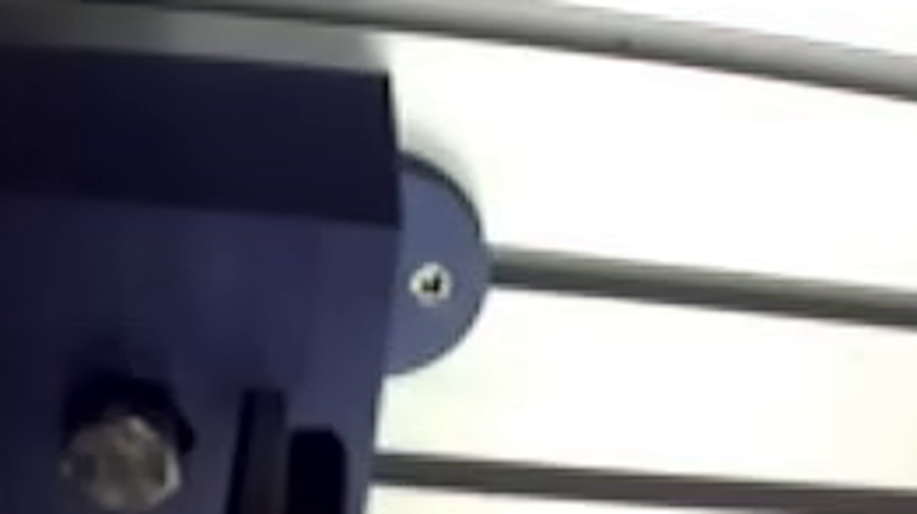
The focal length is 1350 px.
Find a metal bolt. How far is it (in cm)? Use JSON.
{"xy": [120, 463], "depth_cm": 18.8}
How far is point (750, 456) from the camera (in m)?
0.284
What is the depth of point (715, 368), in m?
0.274
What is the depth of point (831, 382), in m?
0.276
